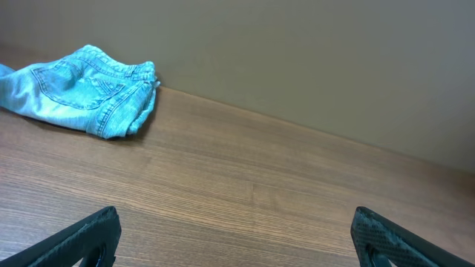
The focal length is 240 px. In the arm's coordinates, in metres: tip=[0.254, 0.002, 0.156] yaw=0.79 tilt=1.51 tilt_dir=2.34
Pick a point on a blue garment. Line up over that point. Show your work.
Blue garment: at (86, 93)
Spot straight below the gripper: below the picture
Error right in the picture ≈ -0.234 m
Error up in the picture ≈ 0.336 m
Picture right, in the arm's axes = (cos(yaw), sin(yaw)) = (cos(0.79), sin(0.79)) = (0.704, 0.710)
Picture up, in the arm's axes = (-sin(yaw), cos(yaw)) = (-0.710, 0.704)
Move = error right × picture right + error up × picture up = -0.234 × (0.704, 0.710) + 0.336 × (-0.710, 0.704) = (-0.403, 0.070) m
Target = tip + move = (0.254, 0.002) + (-0.403, 0.070) = (-0.149, 0.072) m
Distance to move = √((-0.403)² + 0.070²) = 0.409 m
Already lined up (within 0.02 m)? 0.409 ≥ 0.02, so no
